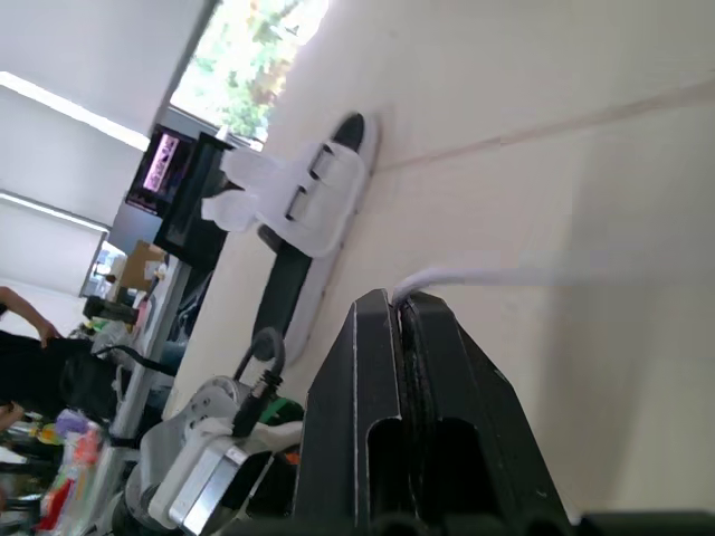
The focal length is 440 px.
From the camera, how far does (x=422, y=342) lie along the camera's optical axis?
0.074 meters

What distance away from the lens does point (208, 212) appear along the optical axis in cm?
48.8

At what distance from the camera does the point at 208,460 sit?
0.625 ft

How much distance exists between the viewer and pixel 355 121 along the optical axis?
17.09 inches

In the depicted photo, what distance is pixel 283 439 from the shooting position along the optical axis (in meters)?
0.228

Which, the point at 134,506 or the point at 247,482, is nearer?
the point at 247,482

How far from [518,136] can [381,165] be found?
0.162 m

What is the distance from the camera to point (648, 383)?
6.32 inches

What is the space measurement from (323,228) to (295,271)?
0.174 feet

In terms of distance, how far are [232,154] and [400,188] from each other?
0.212 metres

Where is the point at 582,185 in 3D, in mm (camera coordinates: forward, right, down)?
(213, 110, -42)

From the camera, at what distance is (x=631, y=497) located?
0.154 meters

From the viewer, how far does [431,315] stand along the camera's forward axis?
80 mm

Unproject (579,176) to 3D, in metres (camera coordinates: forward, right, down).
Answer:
(0.216, 0.110, -0.047)

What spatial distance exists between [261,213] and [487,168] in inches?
8.15

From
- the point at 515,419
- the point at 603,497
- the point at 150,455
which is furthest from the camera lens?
the point at 150,455

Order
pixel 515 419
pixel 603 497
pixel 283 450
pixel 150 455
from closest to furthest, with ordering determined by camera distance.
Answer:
pixel 515 419
pixel 603 497
pixel 283 450
pixel 150 455

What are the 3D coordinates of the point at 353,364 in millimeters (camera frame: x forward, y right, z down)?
(70, -1, 15)

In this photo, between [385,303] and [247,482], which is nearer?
[385,303]

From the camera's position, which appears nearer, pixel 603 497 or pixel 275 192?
pixel 603 497

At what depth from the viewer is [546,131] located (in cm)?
24.4

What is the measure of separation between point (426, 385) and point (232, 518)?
0.177m

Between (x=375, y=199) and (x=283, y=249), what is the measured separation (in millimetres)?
120
